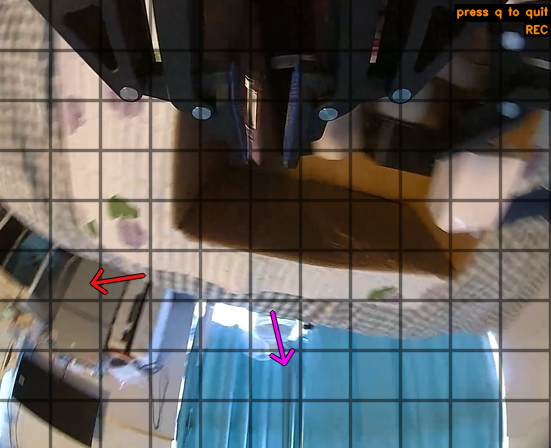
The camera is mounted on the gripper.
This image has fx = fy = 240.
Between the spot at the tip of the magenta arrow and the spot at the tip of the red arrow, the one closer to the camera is the spot at the tip of the red arrow.
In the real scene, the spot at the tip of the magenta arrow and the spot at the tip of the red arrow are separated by 1643 millimeters, point to point.
